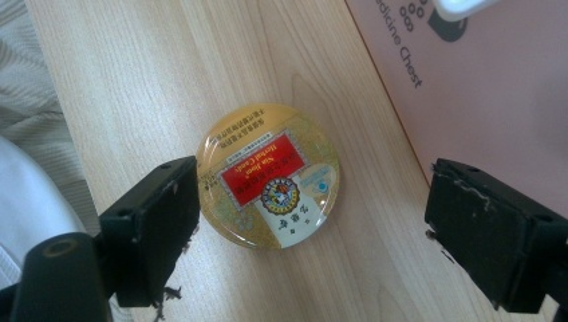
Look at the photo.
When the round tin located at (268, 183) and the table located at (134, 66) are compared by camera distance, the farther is the table.
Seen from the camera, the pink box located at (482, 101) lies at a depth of 10.6 cm.
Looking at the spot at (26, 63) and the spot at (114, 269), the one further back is the spot at (26, 63).
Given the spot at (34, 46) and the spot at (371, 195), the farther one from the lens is the spot at (34, 46).
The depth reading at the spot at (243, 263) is 15.6 cm.
